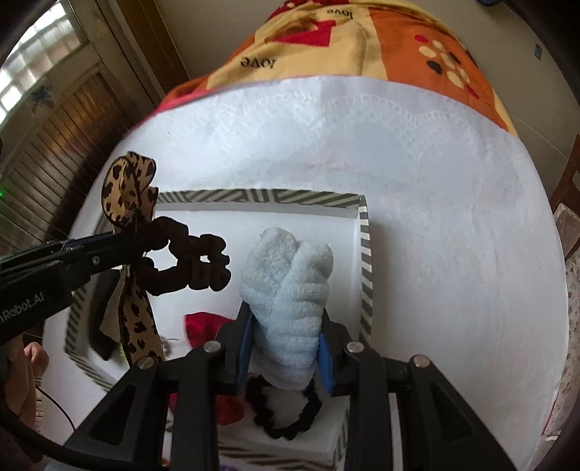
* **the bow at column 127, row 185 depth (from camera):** 10.5cm
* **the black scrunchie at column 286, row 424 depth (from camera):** 13.8cm
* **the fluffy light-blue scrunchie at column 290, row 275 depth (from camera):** 10.3cm
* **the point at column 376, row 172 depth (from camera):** 20.6cm
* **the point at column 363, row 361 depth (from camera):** 6.7cm
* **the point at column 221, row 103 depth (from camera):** 25.4cm
